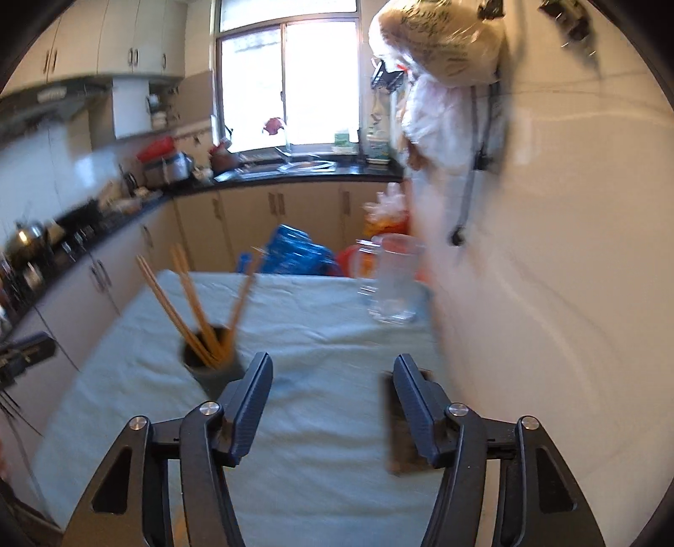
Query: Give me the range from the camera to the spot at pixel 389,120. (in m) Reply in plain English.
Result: The depth of the spot at pixel 389,120 is 1.389 m.
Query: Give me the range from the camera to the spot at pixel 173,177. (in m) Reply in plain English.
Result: The depth of the spot at pixel 173,177 is 1.330 m.
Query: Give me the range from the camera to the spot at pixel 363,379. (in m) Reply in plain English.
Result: The depth of the spot at pixel 363,379 is 0.377 m.
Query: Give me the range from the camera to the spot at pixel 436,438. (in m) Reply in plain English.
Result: The depth of the spot at pixel 436,438 is 0.068 m.
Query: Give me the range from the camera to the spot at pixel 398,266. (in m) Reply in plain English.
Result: The depth of the spot at pixel 398,266 is 0.415 m.
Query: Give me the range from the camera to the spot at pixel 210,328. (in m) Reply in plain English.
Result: The depth of the spot at pixel 210,328 is 0.325 m.
